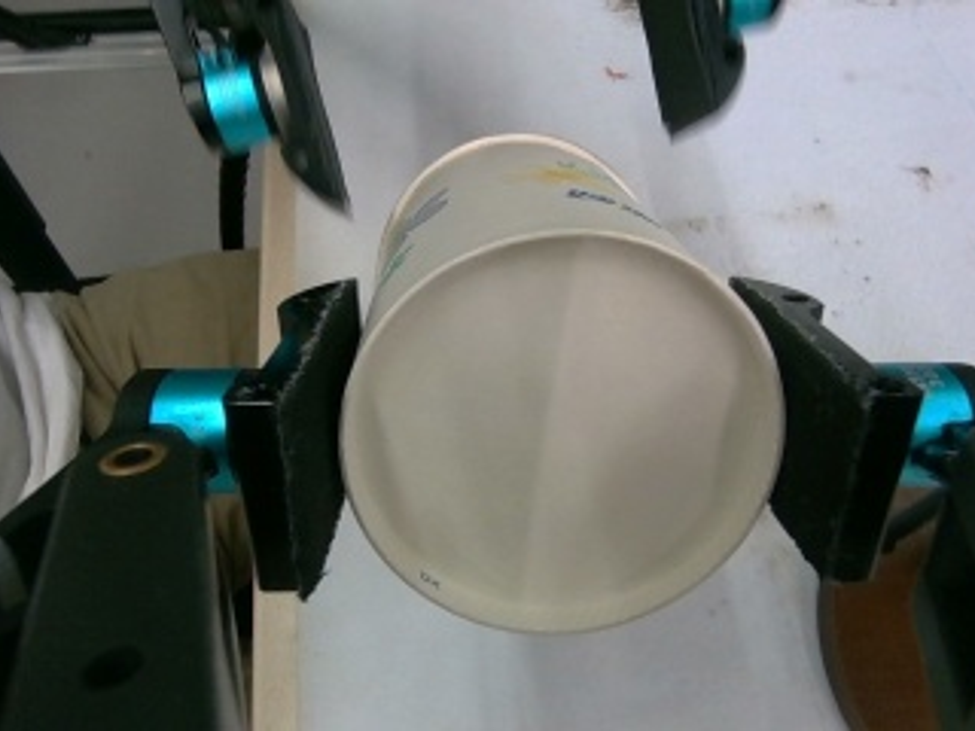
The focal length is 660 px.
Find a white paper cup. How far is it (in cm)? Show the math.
Location: (565, 397)
Endpoints: (383, 556), (684, 255)
Size in pixels = √((684 − 383)² + (556 − 255)²) = 426 px
Physical size ≈ 5.2 cm
Depth = focal length × physical size / size in pixels = 660 × 5.2 / 426 = 8.1 cm
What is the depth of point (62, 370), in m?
0.314
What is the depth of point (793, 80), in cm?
30.2
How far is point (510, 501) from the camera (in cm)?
8.2
